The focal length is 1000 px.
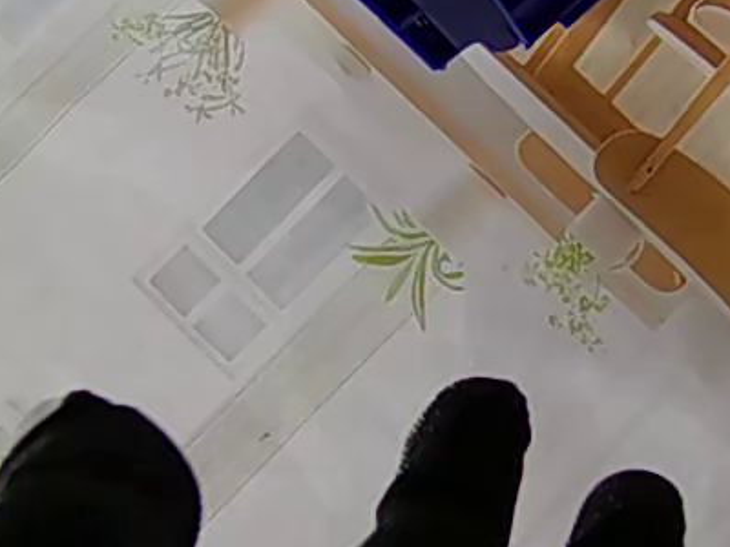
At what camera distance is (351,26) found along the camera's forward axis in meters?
0.70

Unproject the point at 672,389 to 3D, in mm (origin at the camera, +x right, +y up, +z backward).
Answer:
(208, -78, -647)

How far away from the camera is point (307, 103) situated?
0.70m

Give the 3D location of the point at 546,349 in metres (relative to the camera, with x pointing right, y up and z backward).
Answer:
(0.124, -0.051, -0.661)

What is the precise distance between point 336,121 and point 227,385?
7.64 inches

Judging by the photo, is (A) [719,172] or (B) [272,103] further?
(B) [272,103]

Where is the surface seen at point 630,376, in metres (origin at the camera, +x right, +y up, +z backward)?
(0.180, -0.070, -0.652)

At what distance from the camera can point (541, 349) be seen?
2.171 ft

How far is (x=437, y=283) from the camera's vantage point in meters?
0.68

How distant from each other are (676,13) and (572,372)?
25.3 centimetres

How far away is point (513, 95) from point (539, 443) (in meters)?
0.24

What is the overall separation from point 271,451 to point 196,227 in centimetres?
16.0

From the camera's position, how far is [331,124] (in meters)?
0.70

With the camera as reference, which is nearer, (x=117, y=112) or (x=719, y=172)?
(x=719, y=172)

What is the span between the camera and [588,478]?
25.70 inches

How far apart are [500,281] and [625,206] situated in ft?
0.33

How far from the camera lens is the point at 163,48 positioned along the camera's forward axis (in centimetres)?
71.8

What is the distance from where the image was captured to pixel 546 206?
0.67 meters

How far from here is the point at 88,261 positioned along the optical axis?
71.3cm

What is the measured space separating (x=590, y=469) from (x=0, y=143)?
45.9cm
